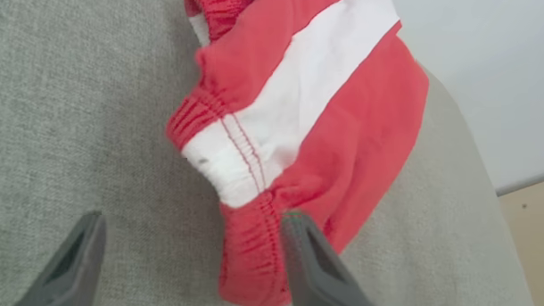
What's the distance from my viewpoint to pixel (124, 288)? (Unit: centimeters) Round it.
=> 14 centimeters
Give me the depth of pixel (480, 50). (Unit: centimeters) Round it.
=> 84 centimeters
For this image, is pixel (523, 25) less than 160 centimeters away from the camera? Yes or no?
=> yes
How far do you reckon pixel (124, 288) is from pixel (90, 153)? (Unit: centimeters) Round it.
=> 5 centimeters
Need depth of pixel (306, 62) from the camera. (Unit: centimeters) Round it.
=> 21 centimeters
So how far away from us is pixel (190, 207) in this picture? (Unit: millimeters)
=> 178 millimeters
